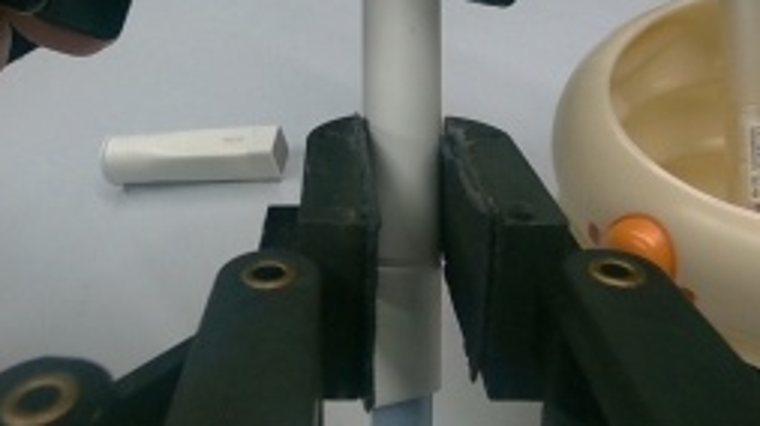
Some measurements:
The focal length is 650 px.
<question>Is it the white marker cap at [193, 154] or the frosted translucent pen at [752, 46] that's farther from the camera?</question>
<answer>The white marker cap.</answer>
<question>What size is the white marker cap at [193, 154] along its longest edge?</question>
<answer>8.9 cm.</answer>
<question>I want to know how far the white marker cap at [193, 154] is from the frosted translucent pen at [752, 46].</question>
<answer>22.4 cm.</answer>
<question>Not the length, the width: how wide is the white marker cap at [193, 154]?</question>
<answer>2.4 cm.</answer>
